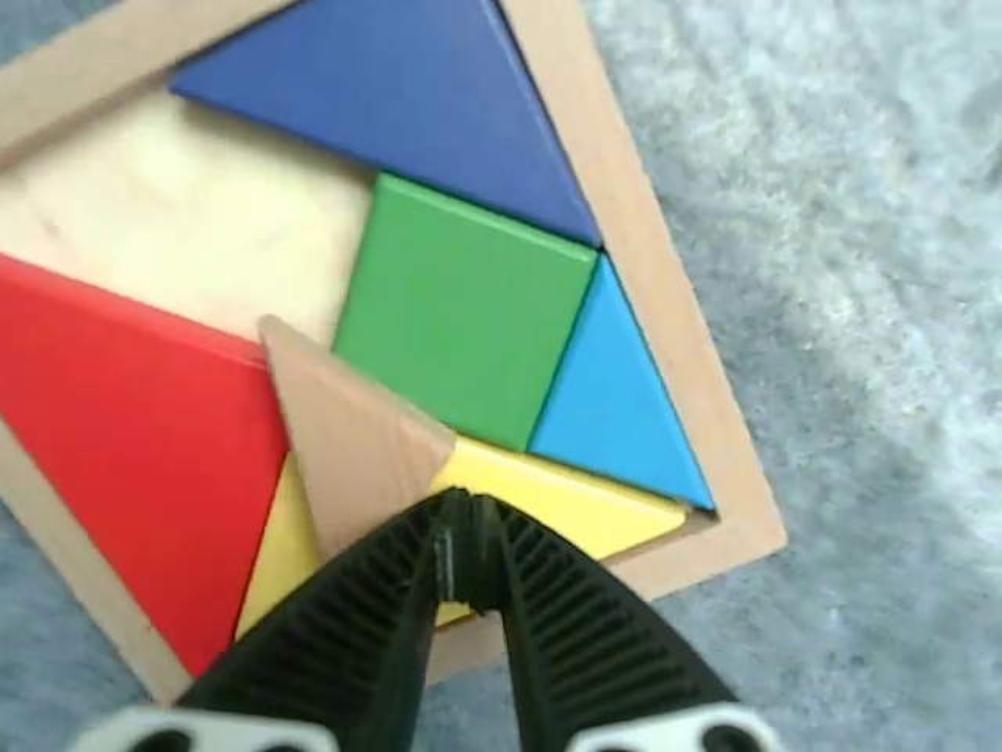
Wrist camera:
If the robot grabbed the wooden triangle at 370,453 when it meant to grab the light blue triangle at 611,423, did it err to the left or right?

Left

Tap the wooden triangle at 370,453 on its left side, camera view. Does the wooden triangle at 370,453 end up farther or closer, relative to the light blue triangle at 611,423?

Closer

